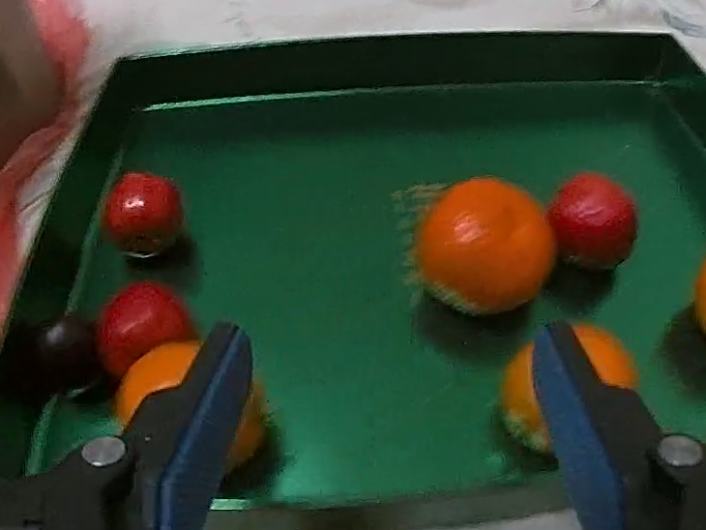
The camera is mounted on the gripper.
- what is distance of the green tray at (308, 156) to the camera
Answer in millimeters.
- approx. 265 mm
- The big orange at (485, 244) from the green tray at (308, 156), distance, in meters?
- approx. 0.111 m
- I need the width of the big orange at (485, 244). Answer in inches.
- approx. 1.7 in
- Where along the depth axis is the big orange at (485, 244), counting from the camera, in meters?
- approx. 0.181 m
